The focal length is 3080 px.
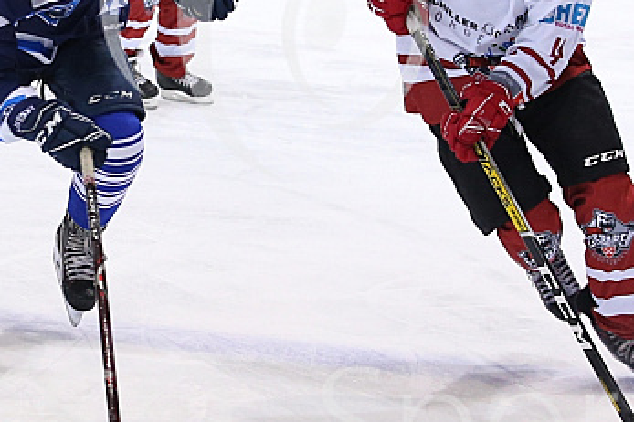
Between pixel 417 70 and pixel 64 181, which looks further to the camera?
pixel 64 181

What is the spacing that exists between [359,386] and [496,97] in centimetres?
62

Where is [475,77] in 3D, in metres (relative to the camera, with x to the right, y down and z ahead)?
(0.33, -0.27, 6.32)

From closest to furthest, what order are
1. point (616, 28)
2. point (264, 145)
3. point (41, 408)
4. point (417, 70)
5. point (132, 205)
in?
point (41, 408) < point (417, 70) < point (132, 205) < point (264, 145) < point (616, 28)

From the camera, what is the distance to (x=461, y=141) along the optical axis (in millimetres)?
5850

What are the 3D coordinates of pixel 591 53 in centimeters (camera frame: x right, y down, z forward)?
(115, -66, 1290)

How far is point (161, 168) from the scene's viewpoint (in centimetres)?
893

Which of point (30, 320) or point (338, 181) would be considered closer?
point (30, 320)

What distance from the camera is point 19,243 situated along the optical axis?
24.4 ft

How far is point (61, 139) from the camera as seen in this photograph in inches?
222

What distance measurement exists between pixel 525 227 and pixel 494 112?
331 mm

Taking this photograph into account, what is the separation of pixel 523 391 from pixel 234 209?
2.36 metres

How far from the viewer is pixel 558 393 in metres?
5.92

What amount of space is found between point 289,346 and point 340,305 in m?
0.55

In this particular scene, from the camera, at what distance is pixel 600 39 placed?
1355 centimetres

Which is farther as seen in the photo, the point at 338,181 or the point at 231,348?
the point at 338,181

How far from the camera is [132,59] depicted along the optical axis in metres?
11.1

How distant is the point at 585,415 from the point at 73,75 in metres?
1.29

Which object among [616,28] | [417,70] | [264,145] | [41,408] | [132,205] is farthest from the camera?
[616,28]

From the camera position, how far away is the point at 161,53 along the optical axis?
36.2 feet

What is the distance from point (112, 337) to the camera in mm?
5777

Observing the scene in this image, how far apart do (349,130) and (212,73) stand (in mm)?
1669

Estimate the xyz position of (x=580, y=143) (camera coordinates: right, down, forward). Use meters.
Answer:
(0.51, -0.13, 6.02)
